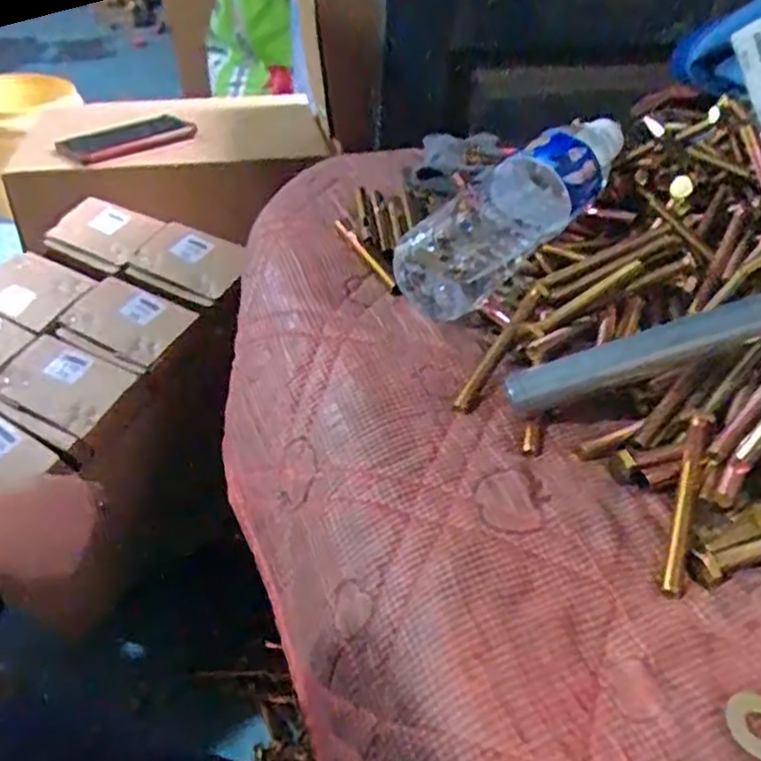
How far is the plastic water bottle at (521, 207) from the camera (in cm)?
48.5
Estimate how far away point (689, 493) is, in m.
0.333
